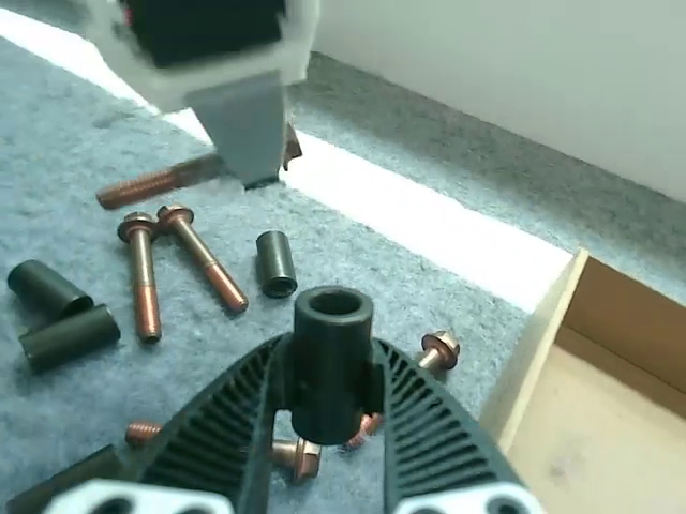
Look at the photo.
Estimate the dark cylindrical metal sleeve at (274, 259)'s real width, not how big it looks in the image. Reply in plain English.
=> The estimated width of the dark cylindrical metal sleeve at (274, 259) is 19 mm.
